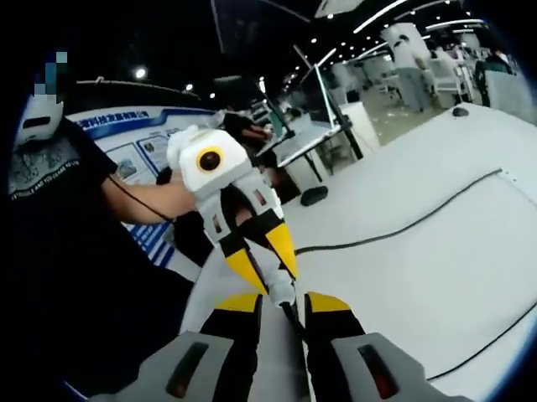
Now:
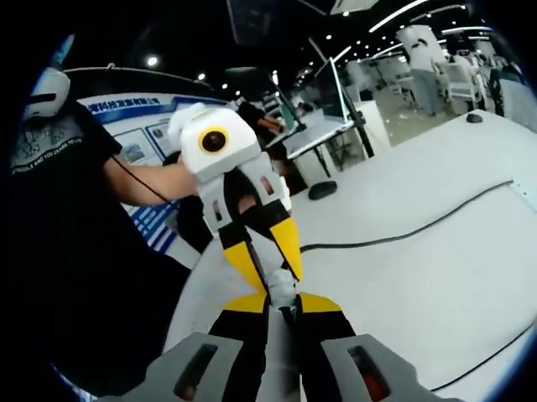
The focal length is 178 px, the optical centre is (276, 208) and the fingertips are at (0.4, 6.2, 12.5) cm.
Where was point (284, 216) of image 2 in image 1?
[277, 223]
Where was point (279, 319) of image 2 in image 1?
[280, 318]
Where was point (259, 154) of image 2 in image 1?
[251, 170]
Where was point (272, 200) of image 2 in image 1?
[265, 210]
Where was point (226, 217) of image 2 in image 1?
[225, 229]
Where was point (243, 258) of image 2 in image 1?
[244, 264]
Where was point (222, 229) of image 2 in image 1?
[222, 240]
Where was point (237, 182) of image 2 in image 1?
[233, 197]
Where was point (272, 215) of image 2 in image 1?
[266, 224]
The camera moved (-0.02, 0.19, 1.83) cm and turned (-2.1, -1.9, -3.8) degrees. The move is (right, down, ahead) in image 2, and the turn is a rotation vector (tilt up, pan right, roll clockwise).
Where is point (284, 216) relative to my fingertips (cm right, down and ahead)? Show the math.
Match in image 1: (277, 223)
Lens distortion: small
Without the rotation = (277, 223) rotated by (2.1, 1.9, 3.8) degrees = (282, 217)
Disparity in x = 282 - 284 = -2 px, too small to triangulate
Depth ≈ 15.9 cm
Right of the camera = (x - centre x) × depth / focal length = (284 - 276) × 15.9 / 178 = 0.7 cm
Down from the camera = (y - centre y) × depth / focal length = (216 - 208) × 15.9 / 178 = 0.7 cm
Offset = (right, down, depth) - fingertips = (0.7, 0.7, 15.9) - (0.4, 6.2, 12.5) = (0.3, -5.5, 3.4) cm
If I closed now, would that point be between the fingertips? no
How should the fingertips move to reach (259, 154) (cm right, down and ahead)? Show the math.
Match in image 1: (251, 170)
Lens distortion: small
Without the rotation = (251, 170) rotated by (2.1, 1.9, 3.8) degrees = (260, 162)
Disparity in y = 162 - 154 = 8 px, too small to triangulate
Depth ≈ 18.2 cm
Right of the camera ≈ -1.8 cm
Down from the camera ≈ -5.7 cm
Offset = (right, down, depth) - fingertips = (-1.8, -5.7, 18.2) - (0.4, 6.2, 12.5) = (-2.2, -11.9, 5.7) cm
If I closed now, would that point be between the fingertips? no
